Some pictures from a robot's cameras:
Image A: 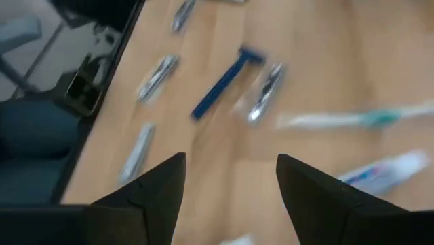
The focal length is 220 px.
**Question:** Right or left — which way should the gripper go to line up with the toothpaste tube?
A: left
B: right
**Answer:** B

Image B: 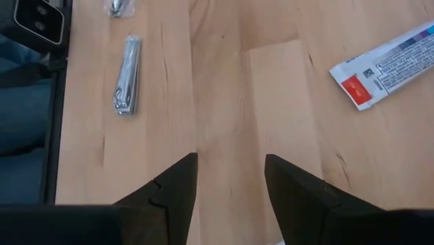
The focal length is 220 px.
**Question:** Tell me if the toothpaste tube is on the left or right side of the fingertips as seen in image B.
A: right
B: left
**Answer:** A

